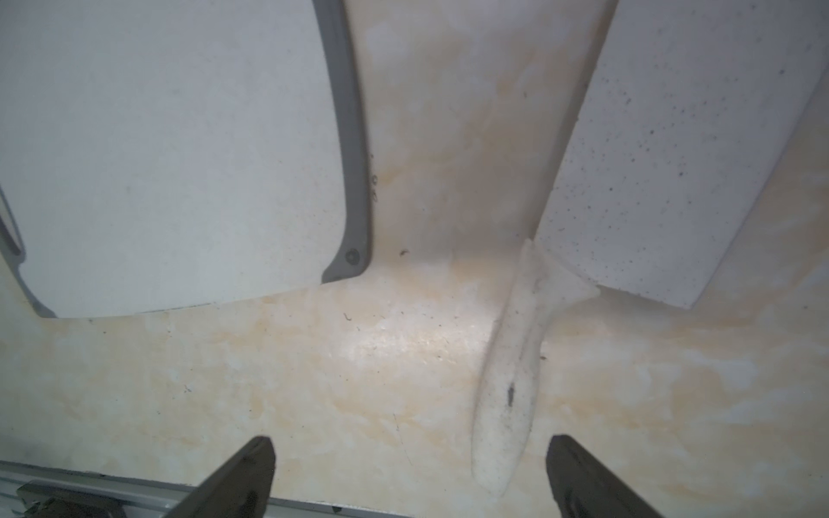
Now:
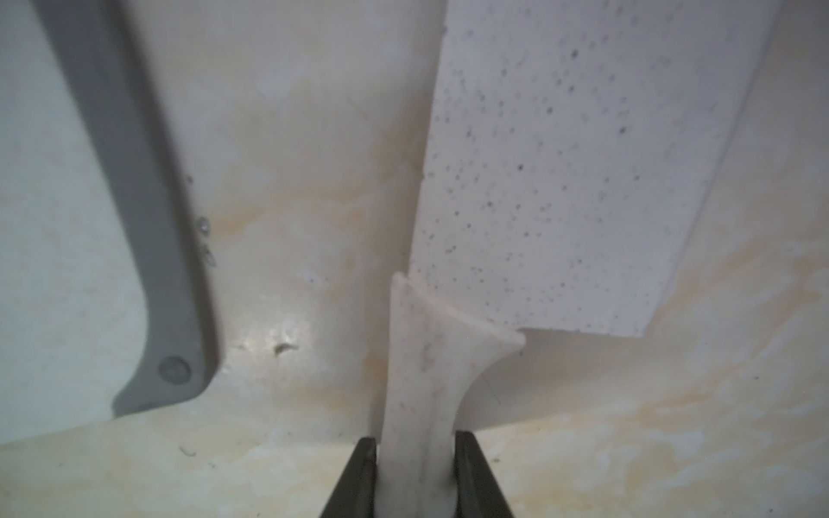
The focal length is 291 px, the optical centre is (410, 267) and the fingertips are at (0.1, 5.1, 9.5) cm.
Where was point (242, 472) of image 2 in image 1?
[373, 338]
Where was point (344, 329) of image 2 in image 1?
[438, 241]
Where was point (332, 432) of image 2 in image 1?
[426, 315]
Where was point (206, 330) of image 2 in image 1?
[369, 236]
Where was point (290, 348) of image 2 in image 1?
[408, 252]
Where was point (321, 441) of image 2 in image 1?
[419, 321]
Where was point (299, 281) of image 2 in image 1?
[416, 210]
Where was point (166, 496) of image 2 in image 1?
[333, 347]
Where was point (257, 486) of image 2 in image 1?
[380, 349]
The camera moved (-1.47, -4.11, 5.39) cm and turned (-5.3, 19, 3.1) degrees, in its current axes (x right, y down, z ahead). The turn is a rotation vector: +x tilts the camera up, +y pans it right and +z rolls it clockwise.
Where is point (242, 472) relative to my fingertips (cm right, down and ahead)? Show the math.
In image 1: (373, 338)
Lens distortion: small
Without the rotation = (373, 338) rotated by (5.3, -19, -3.1) degrees = (272, 320)
Disparity in y = 320 - 472 = -152 px
Pixels from centre = 320 - 267 = 53 px
Depth = (focal length · move down - pixels from centre · move ahead) / disparity = (291 · (-4.11) - 53 · 5.39) / (-152) = (-1196.01 - 285.67) / (-152) = -1481.68 / (-152) = 9.7 cm
Right of the camera ≈ -5.6 cm
Down from the camera ≈ 6.4 cm
From the fingertips = (right, down, depth) - fingertips = (-5.6, 6.4, 9.7) - (0.1, 5.1, 9.5) = (-5.7, 1.3, 0.2) cm
Is that point where the fingertips would close? no
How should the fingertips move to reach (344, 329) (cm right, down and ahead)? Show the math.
In image 1: (438, 241)
Lens distortion: small
Without the rotation = (438, 241) rotated by (5.3, -19, -3.1) degrees = (338, 213)
Disparity in y = 213 - 329 = -116 px
Pixels from centre = 213 - 267 = -54 px
Depth = (focal length · move down - pixels from centre · move ahead) / disparity = (291 · (-4.11) - (-54) · 5.39) / (-116) = (-1196.01 - (-291.06)) / (-116) = -904.95 / (-116) = 7.8 cm
Right of the camera = (x - centre x) · depth / focal length = (344 - 410) · 7.8 / 291 = -1.8 cm
Down from the camera = (y - centre y) · depth / focal length = (329 - 267) · 7.8 / 291 = 1.7 cm
From the fingertips = (right, down, depth) - fingertips = (-1.8, 1.7, 7.8) - (0.1, 5.1, 9.5) = (-1.9, -3.4, -1.7) cm
Is that point where the fingertips would close? no
